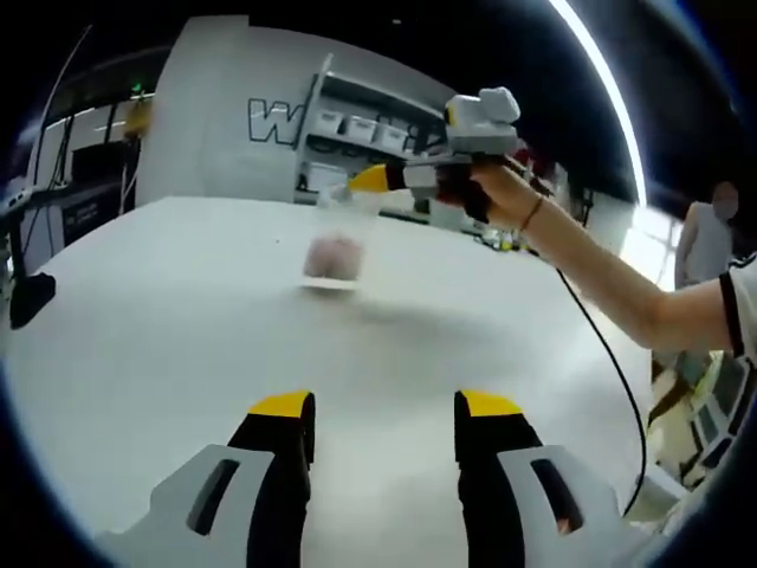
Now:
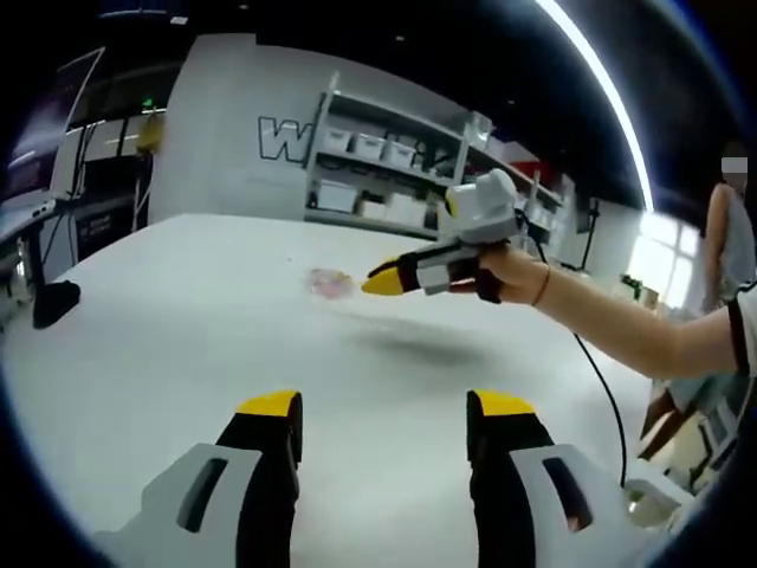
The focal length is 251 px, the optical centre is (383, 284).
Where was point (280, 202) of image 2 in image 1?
[269, 185]
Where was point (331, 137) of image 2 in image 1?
[323, 119]
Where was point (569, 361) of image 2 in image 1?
[567, 350]
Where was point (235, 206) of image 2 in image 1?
[224, 189]
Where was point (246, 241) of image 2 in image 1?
[235, 224]
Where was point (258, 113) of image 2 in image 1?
[248, 95]
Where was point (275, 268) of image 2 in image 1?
[264, 250]
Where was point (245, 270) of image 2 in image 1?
[233, 253]
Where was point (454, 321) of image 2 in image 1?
[452, 307]
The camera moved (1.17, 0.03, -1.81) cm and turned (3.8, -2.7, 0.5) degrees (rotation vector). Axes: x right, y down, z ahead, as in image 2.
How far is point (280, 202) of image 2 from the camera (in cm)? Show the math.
Same point in image 1: (269, 185)
Lens distortion: too large to triangulate
Depth ≈ 119.0 cm
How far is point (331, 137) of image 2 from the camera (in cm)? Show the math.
Same point in image 1: (323, 119)
Lens distortion: too large to triangulate
Depth ≈ 203.7 cm
